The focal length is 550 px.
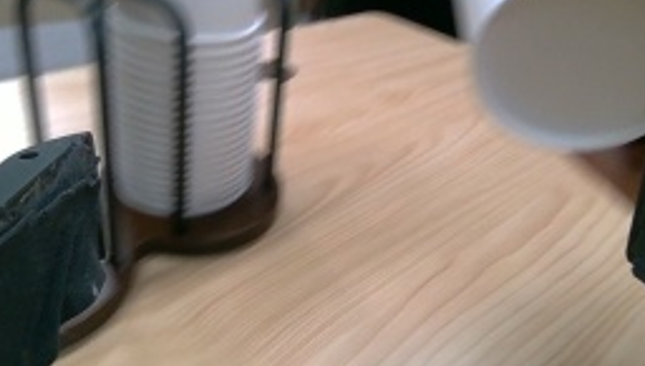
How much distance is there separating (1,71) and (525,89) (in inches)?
72.63

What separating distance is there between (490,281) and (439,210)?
6.3cm

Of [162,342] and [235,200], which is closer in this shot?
[162,342]

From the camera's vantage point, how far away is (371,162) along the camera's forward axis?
0.385 m

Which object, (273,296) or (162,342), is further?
(273,296)

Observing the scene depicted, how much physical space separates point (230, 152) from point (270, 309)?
0.269 ft

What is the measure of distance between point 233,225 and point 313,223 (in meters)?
0.051

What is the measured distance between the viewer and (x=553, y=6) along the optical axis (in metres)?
0.129

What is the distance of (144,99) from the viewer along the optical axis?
0.839 ft

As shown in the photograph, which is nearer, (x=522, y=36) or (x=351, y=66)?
(x=522, y=36)

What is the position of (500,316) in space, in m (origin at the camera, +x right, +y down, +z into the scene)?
(0.087, 0.065, 0.276)

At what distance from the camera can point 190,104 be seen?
0.834ft

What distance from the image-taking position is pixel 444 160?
0.402 meters

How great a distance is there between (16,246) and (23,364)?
0.016 m

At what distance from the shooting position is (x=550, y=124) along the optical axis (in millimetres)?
148

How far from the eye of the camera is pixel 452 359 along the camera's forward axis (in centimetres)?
24.9

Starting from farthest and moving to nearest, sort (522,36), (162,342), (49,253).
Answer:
(162,342), (522,36), (49,253)

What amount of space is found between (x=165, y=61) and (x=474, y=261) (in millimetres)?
195

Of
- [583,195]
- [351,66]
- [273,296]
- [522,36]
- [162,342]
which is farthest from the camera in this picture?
[351,66]

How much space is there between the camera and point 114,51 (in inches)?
10.16

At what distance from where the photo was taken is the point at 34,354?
0.240 feet

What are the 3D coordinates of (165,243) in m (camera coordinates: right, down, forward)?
(-0.080, 0.030, 0.277)

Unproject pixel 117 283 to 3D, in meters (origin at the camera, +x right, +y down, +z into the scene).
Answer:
(-0.093, 0.046, 0.249)
